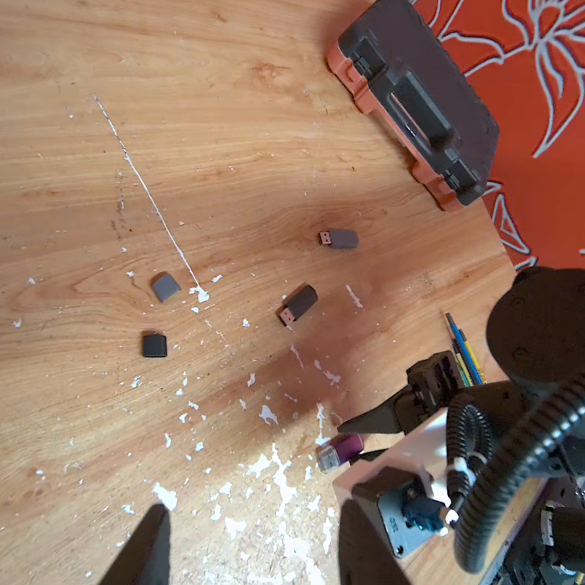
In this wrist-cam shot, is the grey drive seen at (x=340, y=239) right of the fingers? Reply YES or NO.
YES
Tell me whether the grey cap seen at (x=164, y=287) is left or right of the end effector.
left
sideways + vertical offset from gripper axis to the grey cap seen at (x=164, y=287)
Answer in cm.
left 6.9cm and down 3.3cm
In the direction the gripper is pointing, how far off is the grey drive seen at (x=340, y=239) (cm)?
about 33.2cm
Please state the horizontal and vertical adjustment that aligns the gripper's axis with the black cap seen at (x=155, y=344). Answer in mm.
left 72mm and down 60mm
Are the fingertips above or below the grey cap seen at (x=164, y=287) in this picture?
below
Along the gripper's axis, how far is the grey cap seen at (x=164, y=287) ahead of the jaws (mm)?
about 206mm
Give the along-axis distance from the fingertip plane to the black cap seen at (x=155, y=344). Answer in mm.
about 172mm
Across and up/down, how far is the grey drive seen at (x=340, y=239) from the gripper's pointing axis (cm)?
right 9.1cm and down 3.7cm
